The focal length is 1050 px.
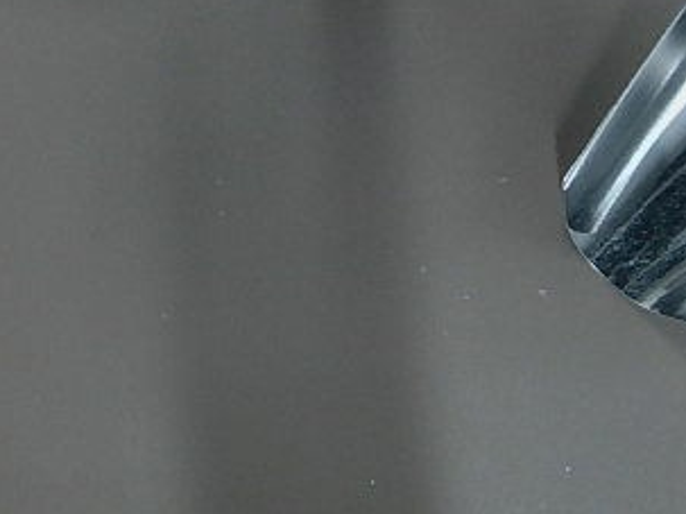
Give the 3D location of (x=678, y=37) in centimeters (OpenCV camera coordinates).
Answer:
(11.0, -7.2, 33.6)

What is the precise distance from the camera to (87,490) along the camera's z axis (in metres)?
0.407

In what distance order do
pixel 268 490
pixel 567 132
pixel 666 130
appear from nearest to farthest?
pixel 666 130 < pixel 567 132 < pixel 268 490

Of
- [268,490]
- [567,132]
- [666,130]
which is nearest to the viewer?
[666,130]

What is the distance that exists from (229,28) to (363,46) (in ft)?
0.168

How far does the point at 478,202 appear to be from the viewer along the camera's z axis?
378 millimetres

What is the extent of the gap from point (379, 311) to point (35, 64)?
0.531 ft

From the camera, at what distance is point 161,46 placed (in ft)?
1.287

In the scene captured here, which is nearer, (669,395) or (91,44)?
(669,395)

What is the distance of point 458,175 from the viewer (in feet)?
1.242

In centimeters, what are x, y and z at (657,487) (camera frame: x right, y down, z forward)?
(11.1, 8.1, 37.5)

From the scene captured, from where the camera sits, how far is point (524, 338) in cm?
37.9

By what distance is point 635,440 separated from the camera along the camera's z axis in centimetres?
37.5

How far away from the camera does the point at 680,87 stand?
34.2cm

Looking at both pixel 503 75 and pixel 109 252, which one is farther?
pixel 109 252

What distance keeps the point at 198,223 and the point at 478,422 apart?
0.126 metres

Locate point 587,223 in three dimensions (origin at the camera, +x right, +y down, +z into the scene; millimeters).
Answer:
(85, -12, 363)

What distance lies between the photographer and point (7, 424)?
41.0cm

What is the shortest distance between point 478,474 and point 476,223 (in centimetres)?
9.0

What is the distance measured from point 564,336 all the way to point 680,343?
40mm

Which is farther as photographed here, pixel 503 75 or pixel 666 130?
pixel 503 75

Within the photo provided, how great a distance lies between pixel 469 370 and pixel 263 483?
87 millimetres

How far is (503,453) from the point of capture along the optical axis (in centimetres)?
38.2
